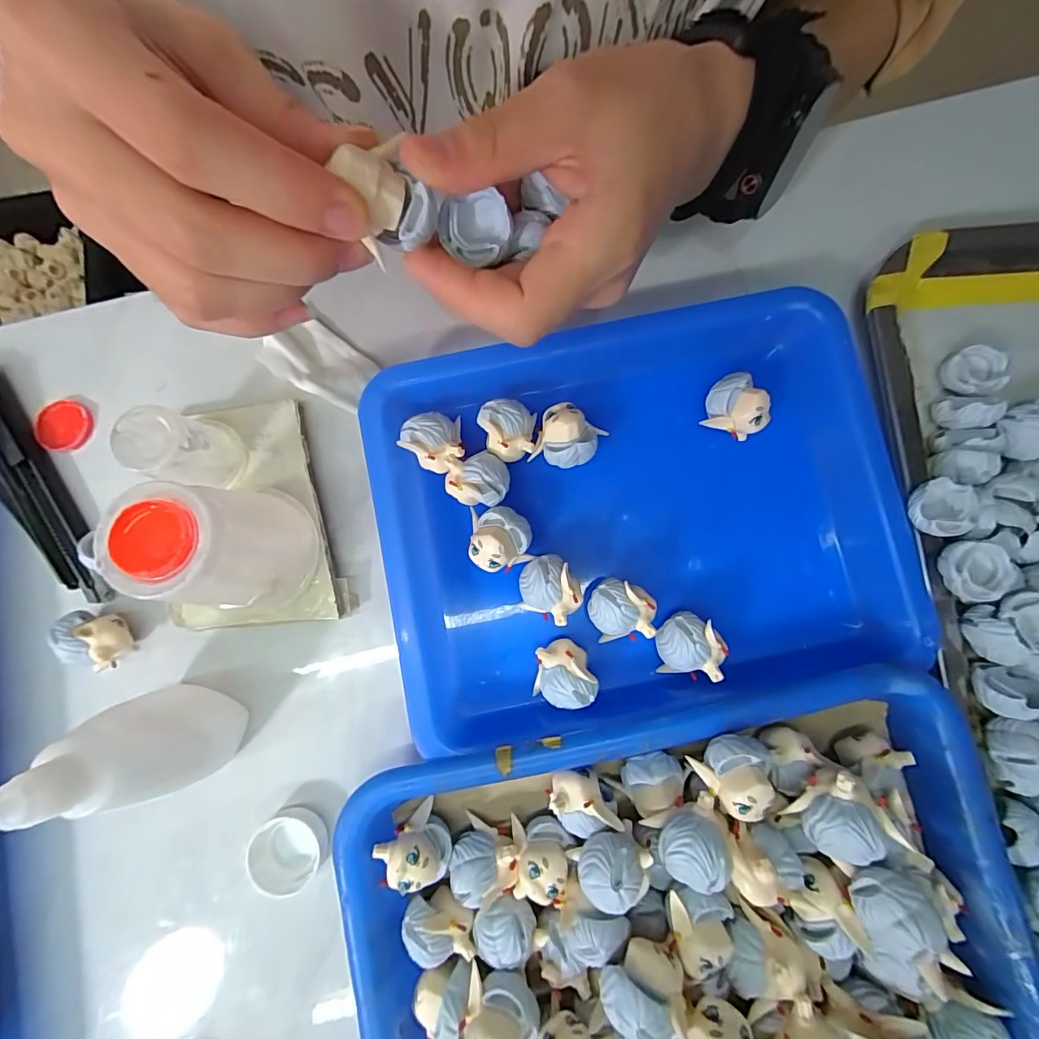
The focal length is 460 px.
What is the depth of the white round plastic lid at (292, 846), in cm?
19.9
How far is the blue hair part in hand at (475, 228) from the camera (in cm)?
15.1
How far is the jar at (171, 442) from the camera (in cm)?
20.4
